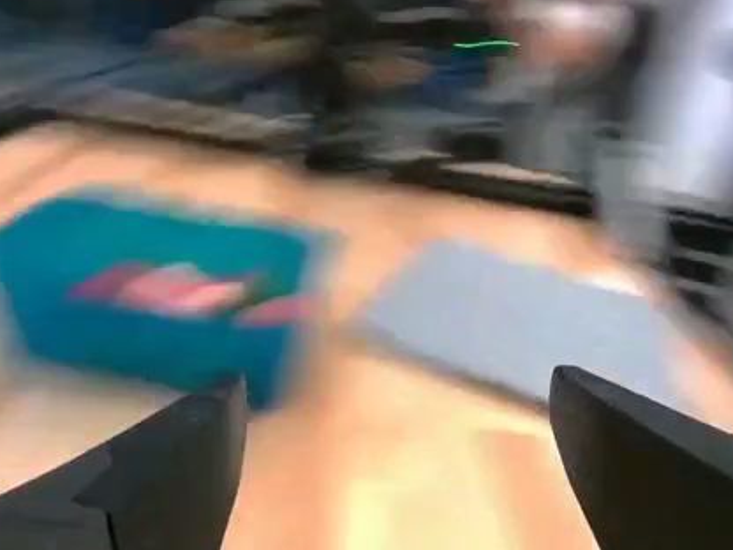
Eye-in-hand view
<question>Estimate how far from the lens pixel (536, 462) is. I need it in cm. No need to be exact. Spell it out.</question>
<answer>Thirty-three centimetres.</answer>
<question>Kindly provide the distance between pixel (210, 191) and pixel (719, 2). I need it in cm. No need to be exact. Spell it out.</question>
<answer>Sixty centimetres.</answer>
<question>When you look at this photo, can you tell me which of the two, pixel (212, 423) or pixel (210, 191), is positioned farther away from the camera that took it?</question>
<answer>Pixel (210, 191).</answer>
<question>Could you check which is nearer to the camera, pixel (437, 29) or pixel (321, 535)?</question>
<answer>Pixel (321, 535).</answer>
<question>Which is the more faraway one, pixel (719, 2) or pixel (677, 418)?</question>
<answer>Pixel (719, 2).</answer>
